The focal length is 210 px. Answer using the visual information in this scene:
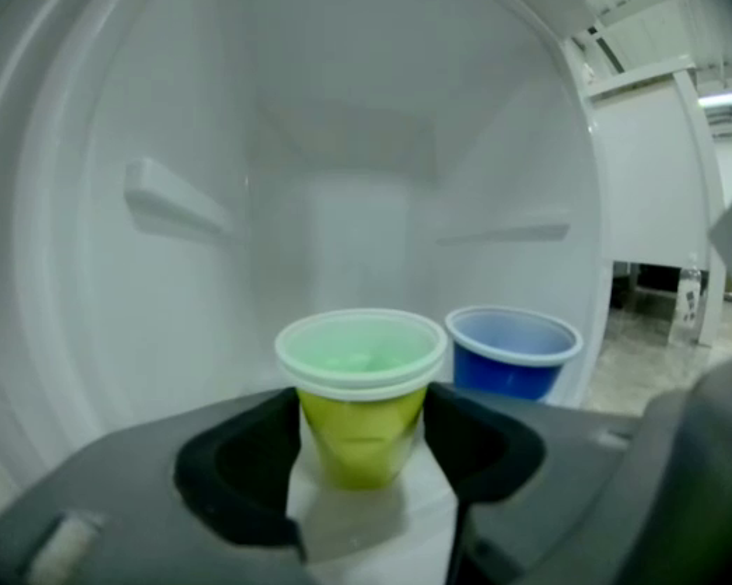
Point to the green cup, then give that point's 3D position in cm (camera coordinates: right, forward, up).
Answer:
(361,391), at (-0.1, 6.7, -3.3)

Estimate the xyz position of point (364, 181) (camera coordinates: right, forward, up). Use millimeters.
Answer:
(-1, 194, 111)

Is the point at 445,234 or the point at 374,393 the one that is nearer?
the point at 374,393

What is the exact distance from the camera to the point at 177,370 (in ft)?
0.218

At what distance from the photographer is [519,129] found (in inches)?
4.92

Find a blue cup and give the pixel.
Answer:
[511,356]

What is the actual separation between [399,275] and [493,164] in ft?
0.460

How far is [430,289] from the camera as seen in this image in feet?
0.774

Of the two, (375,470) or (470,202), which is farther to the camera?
(470,202)

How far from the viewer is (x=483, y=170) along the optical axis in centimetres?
16.6

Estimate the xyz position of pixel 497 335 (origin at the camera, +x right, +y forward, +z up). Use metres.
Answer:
(0.091, 0.134, -0.030)

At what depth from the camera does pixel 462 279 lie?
0.207 meters

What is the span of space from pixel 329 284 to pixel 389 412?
0.141 m

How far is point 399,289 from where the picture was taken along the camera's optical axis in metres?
0.223

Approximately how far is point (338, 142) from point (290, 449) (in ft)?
0.780

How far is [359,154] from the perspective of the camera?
18.7 cm

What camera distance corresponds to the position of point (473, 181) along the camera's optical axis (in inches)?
7.00

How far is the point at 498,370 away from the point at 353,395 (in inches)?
2.83

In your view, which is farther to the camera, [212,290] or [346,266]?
[346,266]
